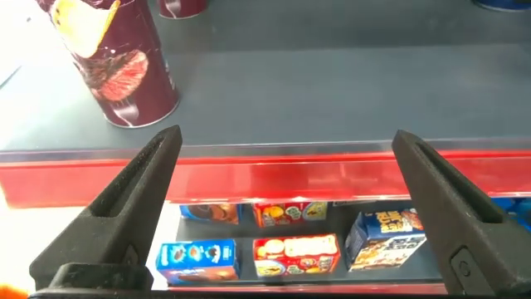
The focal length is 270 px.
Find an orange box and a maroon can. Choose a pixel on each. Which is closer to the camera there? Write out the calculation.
Orange box: at (290, 256), depth: about 47.6 cm
Maroon can: at (105, 27), depth: about 17.2 cm
Depths: 17.2 < 47.6
Answer: maroon can
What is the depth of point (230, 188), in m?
0.222
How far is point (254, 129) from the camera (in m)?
0.226
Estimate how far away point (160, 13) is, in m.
0.371
